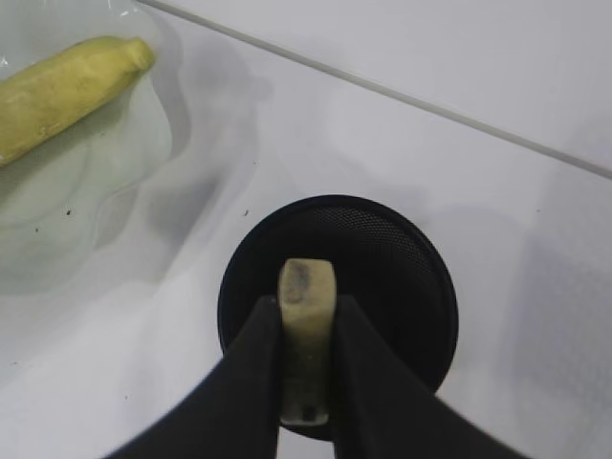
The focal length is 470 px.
Going straight from the surface at 336,94 to the surface at 203,439 covers 10.6 in.
The distance from the surface at 582,385 to the surface at 373,150 is 6.7 in.
The nearer to the camera, of the surface at 336,94 and the surface at 582,385, is the surface at 582,385.
The depth gap between the surface at 263,393 and the farther surface at 98,382 is 6.9 in.
The distance between the lens and the surface at 6,229 is 10.9 in.
Of the surface at 203,439 and the surface at 373,150, the one in front from the camera's view is the surface at 203,439.
